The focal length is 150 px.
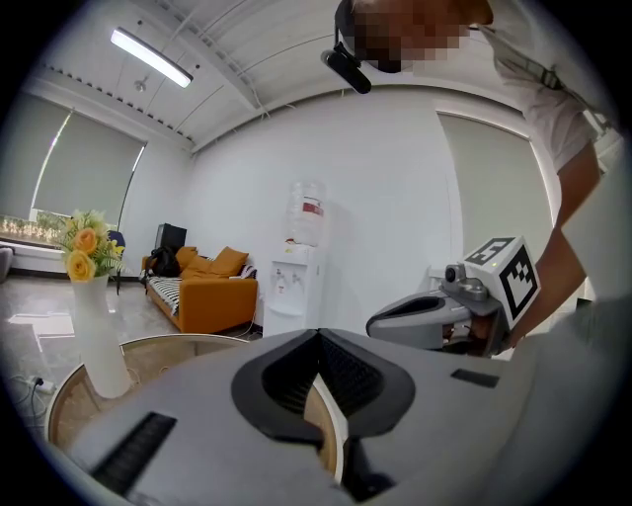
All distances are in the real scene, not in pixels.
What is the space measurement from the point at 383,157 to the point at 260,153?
1.438 m

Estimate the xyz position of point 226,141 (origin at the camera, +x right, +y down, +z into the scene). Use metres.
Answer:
(-1.549, -1.927, 2.001)

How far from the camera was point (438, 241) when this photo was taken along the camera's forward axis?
2.839 feet

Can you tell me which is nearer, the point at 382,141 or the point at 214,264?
the point at 382,141

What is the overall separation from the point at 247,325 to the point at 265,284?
0.469m

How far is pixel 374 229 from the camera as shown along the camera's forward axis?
3.409ft

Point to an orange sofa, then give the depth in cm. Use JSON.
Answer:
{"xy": [202, 292], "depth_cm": 86.3}

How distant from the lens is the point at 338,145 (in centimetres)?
121.9

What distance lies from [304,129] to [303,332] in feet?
6.345

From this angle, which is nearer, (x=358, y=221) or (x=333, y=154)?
(x=358, y=221)

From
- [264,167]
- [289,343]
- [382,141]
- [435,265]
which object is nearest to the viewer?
[289,343]

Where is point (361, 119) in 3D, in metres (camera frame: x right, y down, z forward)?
(0.460, -1.339, 1.159)

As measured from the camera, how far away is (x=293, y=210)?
96.8cm

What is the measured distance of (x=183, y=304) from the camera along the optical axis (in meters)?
0.740

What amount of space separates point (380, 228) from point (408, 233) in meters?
0.201

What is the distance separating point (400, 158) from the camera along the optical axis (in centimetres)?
100.6

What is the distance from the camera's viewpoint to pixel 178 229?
1967mm

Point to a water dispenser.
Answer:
(295,281)

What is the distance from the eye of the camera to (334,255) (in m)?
1.128
